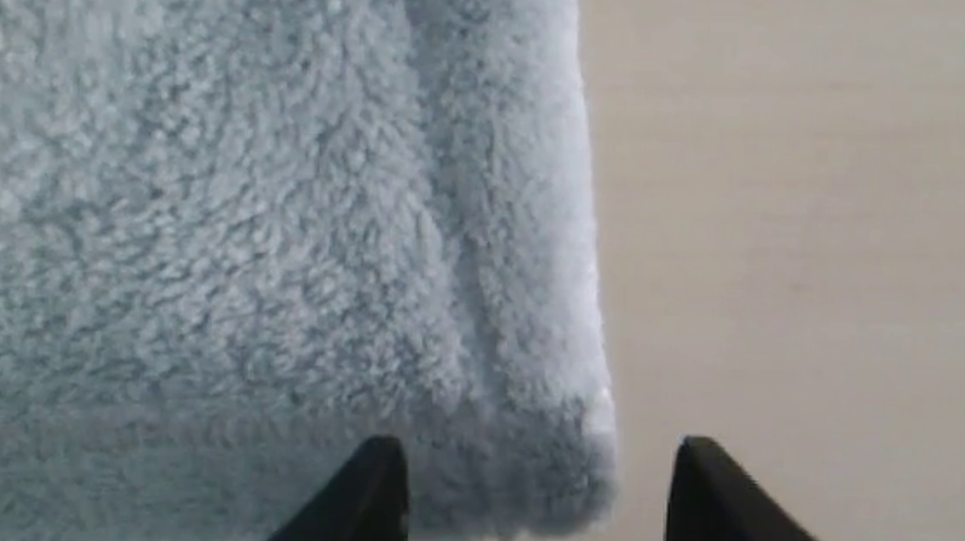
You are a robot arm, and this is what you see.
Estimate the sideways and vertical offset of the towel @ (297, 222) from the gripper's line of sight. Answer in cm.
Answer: left: 3.5 cm / up: 3.5 cm
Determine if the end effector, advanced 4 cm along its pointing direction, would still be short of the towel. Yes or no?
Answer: no
